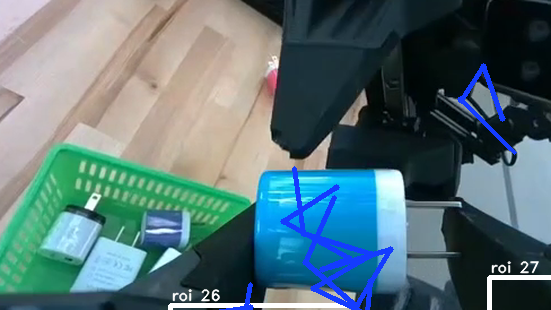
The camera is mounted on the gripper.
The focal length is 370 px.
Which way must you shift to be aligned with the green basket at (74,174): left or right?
left

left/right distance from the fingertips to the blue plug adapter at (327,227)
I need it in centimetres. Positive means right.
-0.9

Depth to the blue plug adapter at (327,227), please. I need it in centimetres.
7.9

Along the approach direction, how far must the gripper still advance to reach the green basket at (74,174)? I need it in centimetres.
15.6

